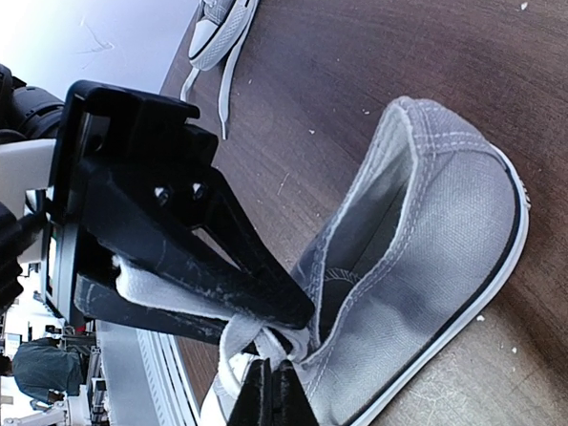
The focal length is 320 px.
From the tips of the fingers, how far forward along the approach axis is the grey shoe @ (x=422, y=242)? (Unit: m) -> 0.023
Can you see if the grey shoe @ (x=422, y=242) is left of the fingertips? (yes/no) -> No
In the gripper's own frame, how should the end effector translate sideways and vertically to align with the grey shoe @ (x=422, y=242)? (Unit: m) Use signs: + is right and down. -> (0.050, -0.034)
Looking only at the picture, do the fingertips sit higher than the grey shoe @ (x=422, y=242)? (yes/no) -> No
